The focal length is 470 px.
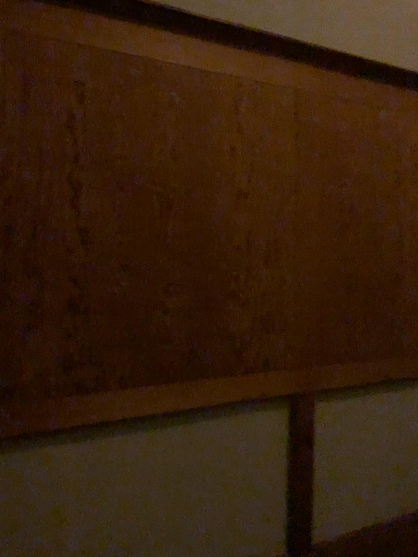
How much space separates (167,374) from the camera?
1659 millimetres

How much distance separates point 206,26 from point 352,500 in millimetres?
2089

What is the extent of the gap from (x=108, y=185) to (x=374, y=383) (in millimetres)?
1504

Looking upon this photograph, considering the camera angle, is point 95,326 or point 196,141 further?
point 196,141

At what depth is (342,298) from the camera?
203cm

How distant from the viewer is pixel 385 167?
6.98 ft

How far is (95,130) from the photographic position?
4.90 feet

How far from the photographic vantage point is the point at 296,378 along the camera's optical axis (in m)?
1.93

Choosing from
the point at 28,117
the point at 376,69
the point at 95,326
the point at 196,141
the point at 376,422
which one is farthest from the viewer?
the point at 376,422

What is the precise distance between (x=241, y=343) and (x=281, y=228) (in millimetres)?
483

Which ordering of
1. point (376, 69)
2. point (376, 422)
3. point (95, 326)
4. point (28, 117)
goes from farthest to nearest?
point (376, 422), point (376, 69), point (95, 326), point (28, 117)

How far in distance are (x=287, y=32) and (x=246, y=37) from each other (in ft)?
0.83

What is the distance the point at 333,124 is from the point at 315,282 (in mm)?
676

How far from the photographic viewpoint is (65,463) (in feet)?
4.99

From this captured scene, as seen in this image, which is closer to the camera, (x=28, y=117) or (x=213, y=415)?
(x=28, y=117)

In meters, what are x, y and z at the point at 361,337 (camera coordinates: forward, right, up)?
(2.10, 0.69, -0.29)

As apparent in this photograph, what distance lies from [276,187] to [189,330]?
0.66 meters

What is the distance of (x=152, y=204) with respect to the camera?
1.60m

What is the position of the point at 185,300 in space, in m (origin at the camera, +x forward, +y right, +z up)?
(1.68, -0.08, -0.10)

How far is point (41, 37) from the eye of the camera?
141 centimetres

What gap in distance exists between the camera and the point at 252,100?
1780 mm

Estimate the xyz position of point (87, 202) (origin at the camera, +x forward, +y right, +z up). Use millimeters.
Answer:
(1492, -386, 224)

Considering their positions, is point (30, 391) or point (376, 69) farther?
point (376, 69)
